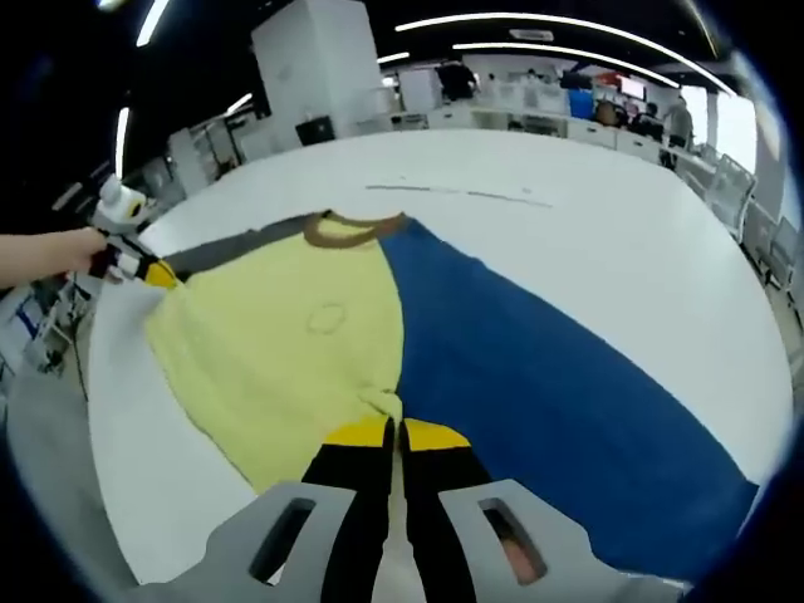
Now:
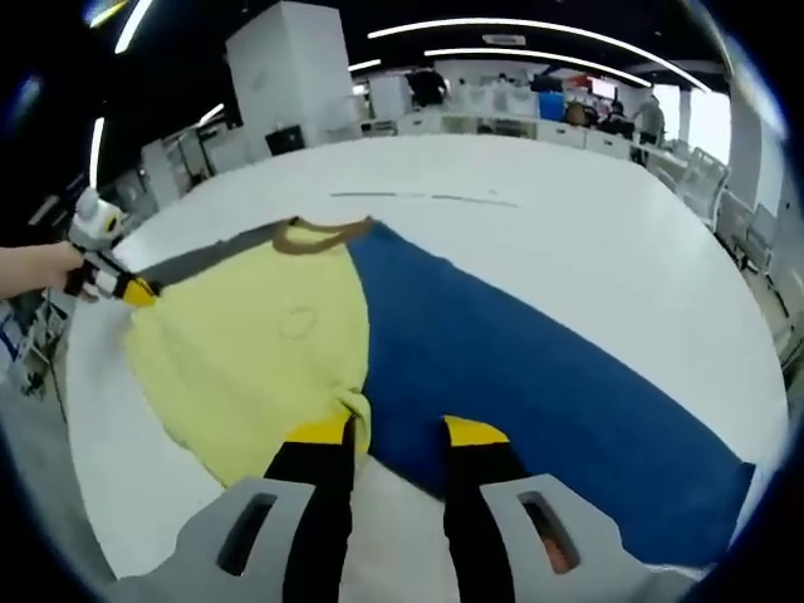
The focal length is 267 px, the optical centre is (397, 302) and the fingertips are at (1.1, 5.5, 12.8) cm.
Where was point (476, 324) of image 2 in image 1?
[507, 326]
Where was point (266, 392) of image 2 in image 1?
[297, 387]
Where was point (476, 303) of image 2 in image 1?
[508, 305]
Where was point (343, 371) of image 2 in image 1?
[374, 370]
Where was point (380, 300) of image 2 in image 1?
[413, 299]
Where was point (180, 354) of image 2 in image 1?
[204, 345]
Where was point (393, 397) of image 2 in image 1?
[425, 398]
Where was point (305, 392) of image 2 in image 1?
[334, 390]
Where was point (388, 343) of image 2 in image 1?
[422, 343]
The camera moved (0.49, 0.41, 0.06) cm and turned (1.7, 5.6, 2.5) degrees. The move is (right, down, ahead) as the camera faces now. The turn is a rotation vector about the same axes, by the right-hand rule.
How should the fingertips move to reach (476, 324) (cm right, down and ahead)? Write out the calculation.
Same point in image 1: (507, 326)
Lens distortion: small
Without the rotation = (507, 326) rotated by (-1.7, -5.6, -2.5) degrees = (479, 329)
Parallax in y = 329 - 324 = 5 px, too small to triangulate
Depth: about 16.4 cm
Right of the camera: about 5.1 cm
Down from the camera: about 1.4 cm
Offset = (right, down, depth) - fingertips = (5.1, 1.4, 16.4) - (1.1, 5.5, 12.8) = (4.0, -4.1, 3.6) cm
Would the fingertips close on that exact spot? no
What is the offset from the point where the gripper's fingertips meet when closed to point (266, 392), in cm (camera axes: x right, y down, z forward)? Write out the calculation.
Same point in image 1: (297, 387)
Lens distortion: too large to triangulate
Depth: about 13.7 cm
Right of the camera: about -7.6 cm
Down from the camera: about 5.3 cm
Offset = (right, down, depth) - fingertips = (-7.6, 5.3, 13.7) - (1.1, 5.5, 12.8) = (-8.7, -0.2, 0.9) cm
Would the fingertips close on that exact spot? no
